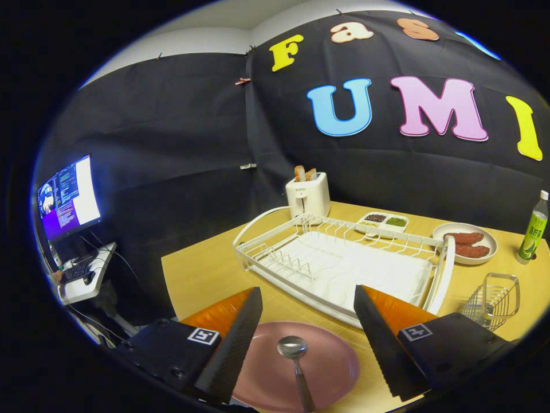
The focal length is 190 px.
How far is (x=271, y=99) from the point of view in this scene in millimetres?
910

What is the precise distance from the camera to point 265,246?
51.1cm

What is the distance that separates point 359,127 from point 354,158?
0.513 feet

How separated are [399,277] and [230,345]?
0.35 metres

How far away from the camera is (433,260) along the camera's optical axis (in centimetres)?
27.9

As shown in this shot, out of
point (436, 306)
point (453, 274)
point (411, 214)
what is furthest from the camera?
point (411, 214)

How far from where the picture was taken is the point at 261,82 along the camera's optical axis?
0.91 metres

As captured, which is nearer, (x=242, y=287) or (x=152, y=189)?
(x=242, y=287)

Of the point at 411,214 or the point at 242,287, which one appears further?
the point at 411,214

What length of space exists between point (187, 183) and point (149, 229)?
347 millimetres

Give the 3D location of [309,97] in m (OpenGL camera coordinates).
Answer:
(0.134, 0.608, -0.751)

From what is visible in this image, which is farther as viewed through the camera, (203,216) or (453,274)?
(203,216)

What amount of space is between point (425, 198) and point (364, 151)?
1.086 ft

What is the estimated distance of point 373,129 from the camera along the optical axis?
60.3cm

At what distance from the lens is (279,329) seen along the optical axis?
0.732 ft

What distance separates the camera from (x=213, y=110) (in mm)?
893

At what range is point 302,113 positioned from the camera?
2.667ft

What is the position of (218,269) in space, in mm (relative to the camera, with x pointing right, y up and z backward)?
(-155, -184, -454)

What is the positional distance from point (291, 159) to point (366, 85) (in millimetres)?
579

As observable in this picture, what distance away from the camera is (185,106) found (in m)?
0.80

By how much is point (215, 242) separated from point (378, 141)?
75.3 centimetres

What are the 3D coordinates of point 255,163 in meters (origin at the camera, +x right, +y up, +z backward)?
(-0.123, 0.288, -1.085)

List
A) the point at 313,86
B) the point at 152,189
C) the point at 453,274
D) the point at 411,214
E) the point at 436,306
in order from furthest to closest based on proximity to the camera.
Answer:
1. the point at 152,189
2. the point at 313,86
3. the point at 411,214
4. the point at 453,274
5. the point at 436,306
